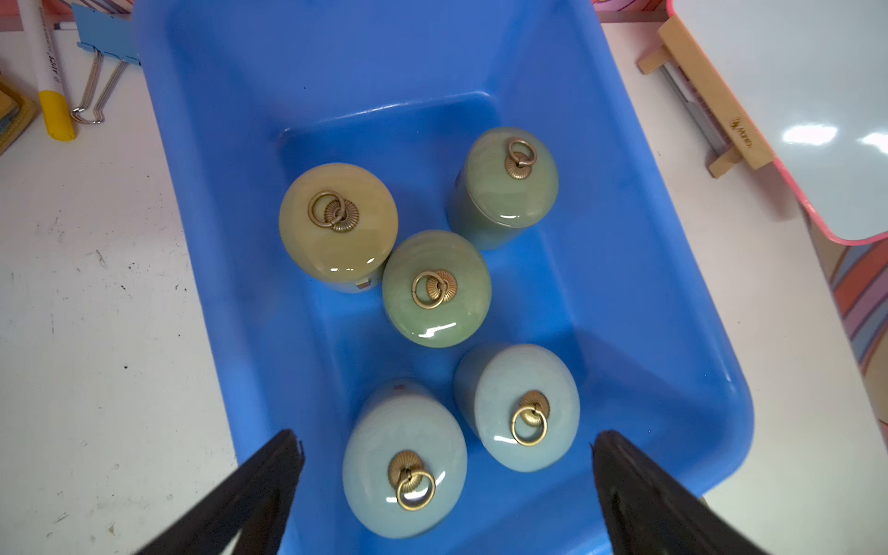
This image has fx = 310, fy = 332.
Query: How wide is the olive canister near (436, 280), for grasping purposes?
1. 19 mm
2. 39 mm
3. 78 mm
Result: 3
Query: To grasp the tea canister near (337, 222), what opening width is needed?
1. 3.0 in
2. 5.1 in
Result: 1
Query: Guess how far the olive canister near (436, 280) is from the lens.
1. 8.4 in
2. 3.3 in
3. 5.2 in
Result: 1
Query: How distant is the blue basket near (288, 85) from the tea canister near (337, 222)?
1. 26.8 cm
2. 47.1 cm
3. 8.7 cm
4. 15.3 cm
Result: 4
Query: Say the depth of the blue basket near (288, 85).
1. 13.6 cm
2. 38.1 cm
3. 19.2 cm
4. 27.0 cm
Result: 4
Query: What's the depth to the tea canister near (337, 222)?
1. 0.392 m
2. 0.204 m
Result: 2
